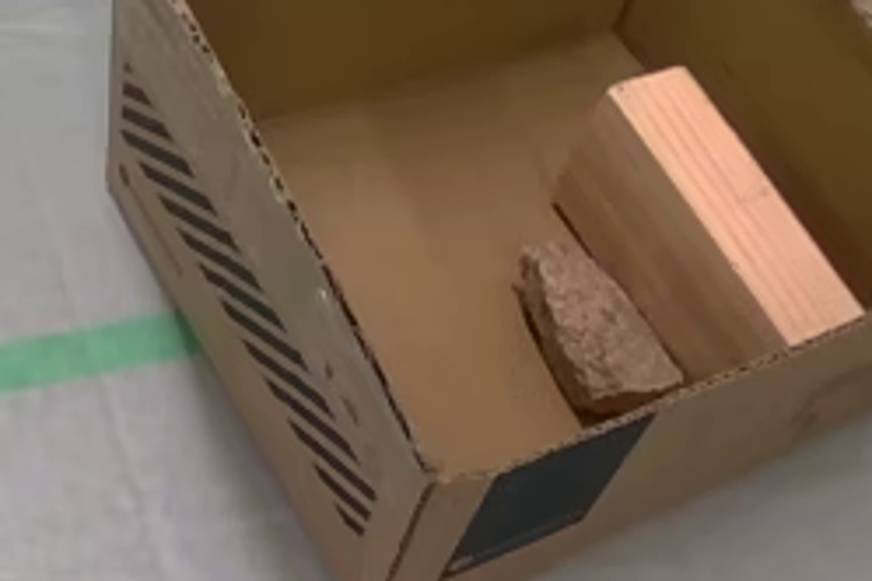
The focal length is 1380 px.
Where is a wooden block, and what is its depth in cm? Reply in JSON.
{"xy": [660, 194], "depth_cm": 45.7}
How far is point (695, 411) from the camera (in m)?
0.38
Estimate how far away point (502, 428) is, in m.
0.46
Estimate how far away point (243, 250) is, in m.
0.39
